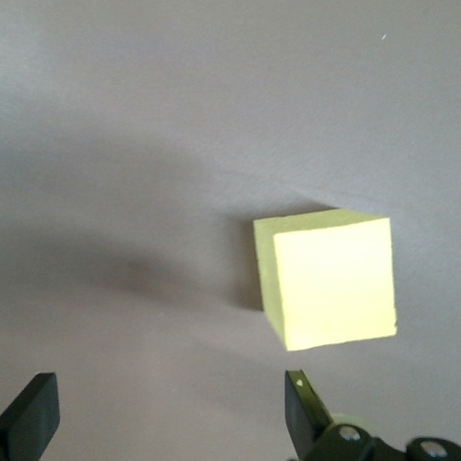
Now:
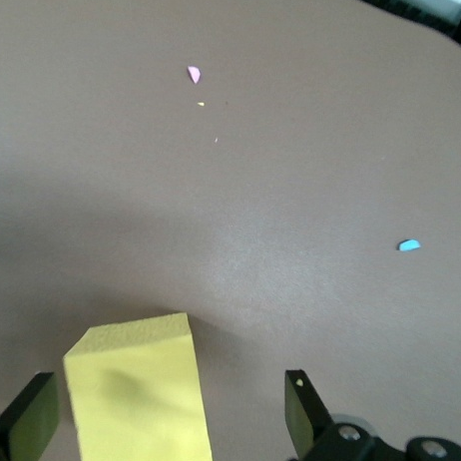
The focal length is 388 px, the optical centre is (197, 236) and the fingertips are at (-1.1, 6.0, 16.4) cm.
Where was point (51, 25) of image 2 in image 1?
out of view
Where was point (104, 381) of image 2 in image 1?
[305, 257]
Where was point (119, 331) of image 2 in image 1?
[299, 220]
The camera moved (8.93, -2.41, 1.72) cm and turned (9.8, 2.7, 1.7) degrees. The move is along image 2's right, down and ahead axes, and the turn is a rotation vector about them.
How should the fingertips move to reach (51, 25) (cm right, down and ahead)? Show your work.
Same point in image 1: out of view, so can't triangulate
Depth by eye ~ 23.7 cm
Right of the camera ~ -9.1 cm
Down from the camera ~ -13.0 cm
Offset = (right, down, depth) - fingertips = (-9.1, -13.0, 23.7) - (-1.1, 6.0, 16.4) = (-8.0, -19.0, 7.3) cm
Would closing now pinch that exact spot? no
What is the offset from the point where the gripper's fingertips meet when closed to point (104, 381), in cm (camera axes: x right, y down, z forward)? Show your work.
Same point in image 1: (305, 257)
Lens distortion: small
With the camera's turn undone = (305, 257) rotated by (-9.8, -2.7, -1.7) degrees = (289, 321)
Parallax in x = 289 - 104 = 185 px
Pixels from centre = 289 - 197 = 92 px
Depth = (focal length * move right - pixels from centre * move ahead) / parallax = (388 * 8.93 - 92 * 1.72) / 185 = (3464.84 - 158.24) / 185 = 3306.6 / 185 = 17.9 cm
Right of the camera = (x - centre x) * depth / focal length = (104 - 197) * 17.9 / 388 = -4.3 cm
Down from the camera = (y - centre y) * depth / focal length = (381 - 236) * 17.9 / 388 = 6.7 cm
Offset = (right, down, depth) - fingertips = (-4.3, 6.7, 17.9) - (-1.1, 6.0, 16.4) = (-3.2, 0.7, 1.5) cm
Would closing now pinch that exact spot? maybe
